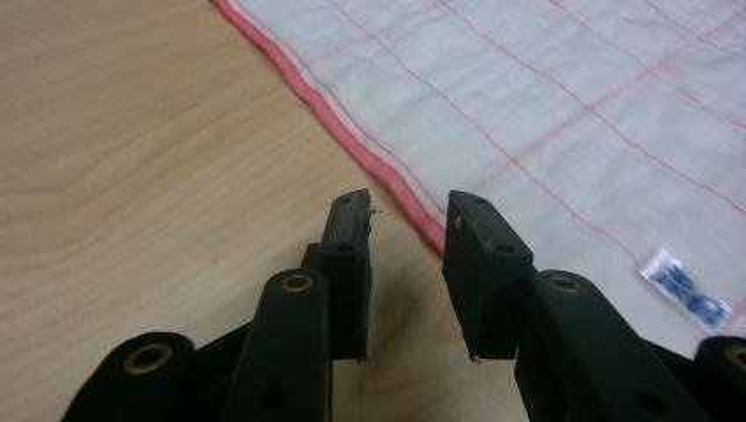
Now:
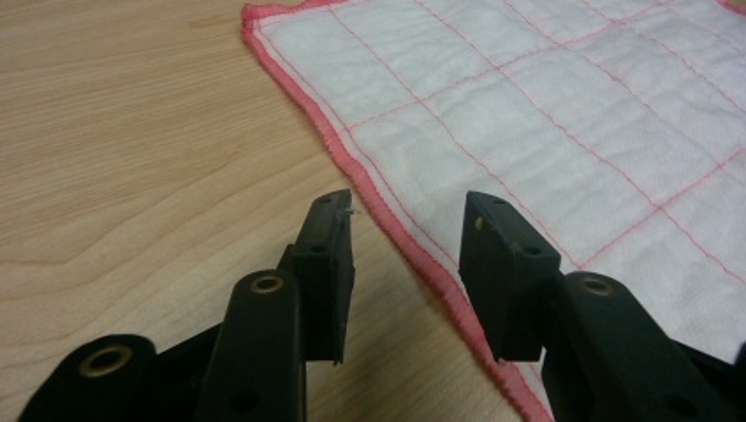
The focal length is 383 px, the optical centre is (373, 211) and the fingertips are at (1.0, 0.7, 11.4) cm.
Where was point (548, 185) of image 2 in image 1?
[487, 94]
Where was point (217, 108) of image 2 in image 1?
[188, 57]
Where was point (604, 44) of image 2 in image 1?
out of view
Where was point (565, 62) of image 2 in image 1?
out of view
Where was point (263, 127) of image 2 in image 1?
[230, 70]
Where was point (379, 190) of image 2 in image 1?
[335, 112]
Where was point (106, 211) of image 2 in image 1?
[96, 148]
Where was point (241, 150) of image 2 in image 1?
[212, 90]
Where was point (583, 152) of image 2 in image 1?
[521, 66]
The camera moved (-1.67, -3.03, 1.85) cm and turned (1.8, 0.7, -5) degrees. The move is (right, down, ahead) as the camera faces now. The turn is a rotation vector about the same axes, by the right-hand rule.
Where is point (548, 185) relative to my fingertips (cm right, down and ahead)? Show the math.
In image 1: (487, 94)
Lens distortion: small
Without the rotation = (487, 94) rotated by (-1.8, -0.7, 5) degrees = (490, 117)
Disparity in y = 117 - 185 = -68 px
Pixels from centre = 117 - 211 = -94 px
Depth = (focal length * move down - pixels from centre * move ahead) / disparity = (383 * (-3.03) - (-94) * 1.85) / (-68) = (-1160.49 - (-173.9)) / (-68) = -986.59 / (-68) = 14.5 cm
Right of the camera = (x - centre x) * depth / focal length = (548 - 373) * 14.5 / 383 = 6.6 cm
Down from the camera = (y - centre y) * depth / focal length = (185 - 211) * 14.5 / 383 = -1.0 cm
Offset = (right, down, depth) - fingertips = (6.6, -1.0, 14.5) - (1.0, 0.7, 11.4) = (5.6, -1.7, 3.1) cm
Would the fingertips close on that exact spot? no
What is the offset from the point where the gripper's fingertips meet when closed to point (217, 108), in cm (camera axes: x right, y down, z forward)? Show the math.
In image 1: (188, 57)
Lens distortion: small
Without the rotation = (188, 57) rotated by (-1.8, -0.7, 5) degrees = (198, 54)
Disparity in y = 54 - 108 = -54 px
Pixels from centre = 54 - 211 = -157 px
Depth = (focal length * move down - pixels from centre * move ahead) / disparity = (383 * (-3.03) - (-157) * 1.85) / (-54) = (-1160.49 - (-290.45)) / (-54) = -870.04 / (-54) = 16.1 cm
Right of the camera = (x - centre x) * depth / focal length = (217 - 373) * 16.1 / 383 = -6.6 cm
Down from the camera = (y - centre y) * depth / focal length = (108 - 211) * 16.1 / 383 = -4.3 cm
Offset = (right, down, depth) - fingertips = (-6.6, -4.3, 16.1) - (1.0, 0.7, 11.4) = (-7.6, -5.0, 4.7) cm
Would the fingertips close on that exact spot? no
